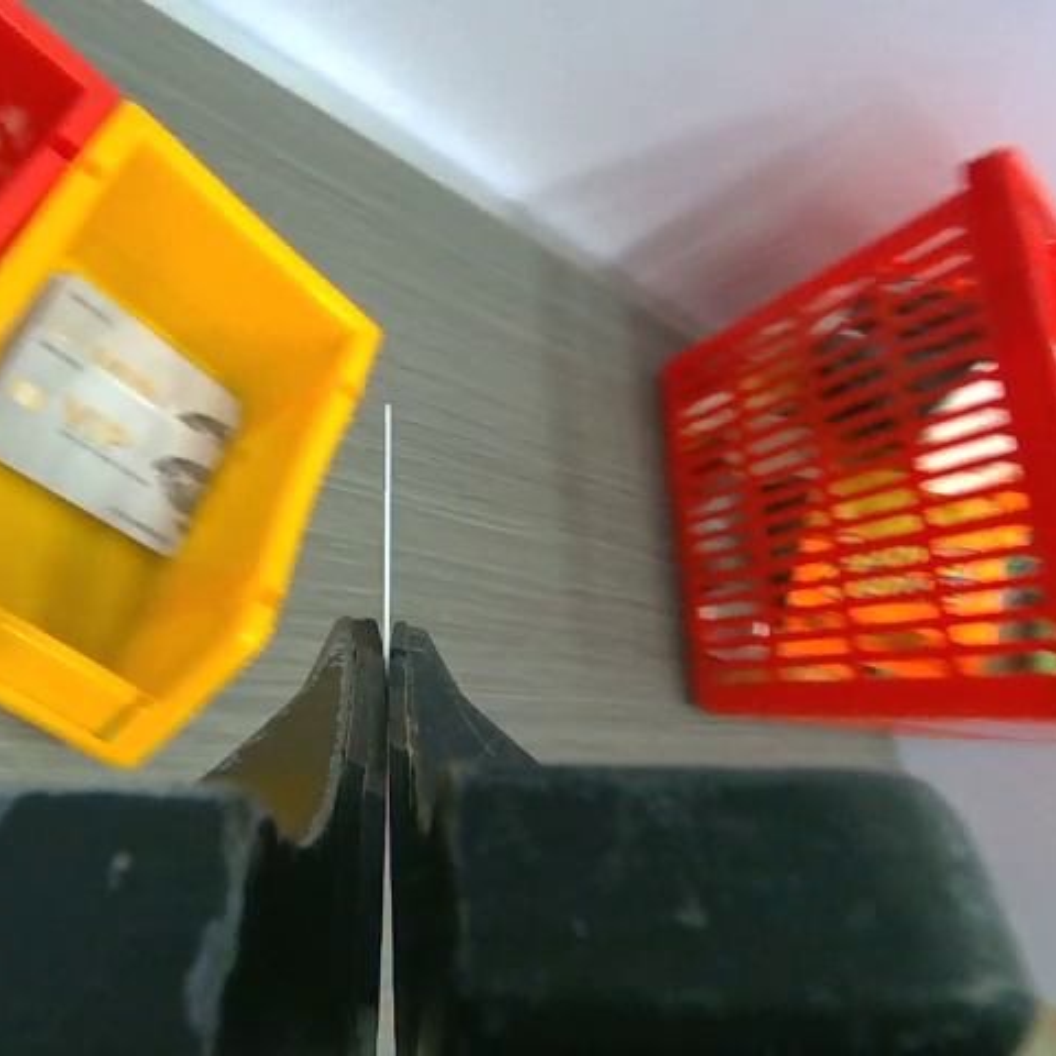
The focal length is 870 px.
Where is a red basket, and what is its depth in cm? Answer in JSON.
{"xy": [887, 441], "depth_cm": 48.3}
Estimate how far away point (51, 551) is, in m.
0.31
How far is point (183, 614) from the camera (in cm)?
28.9
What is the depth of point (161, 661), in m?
0.28
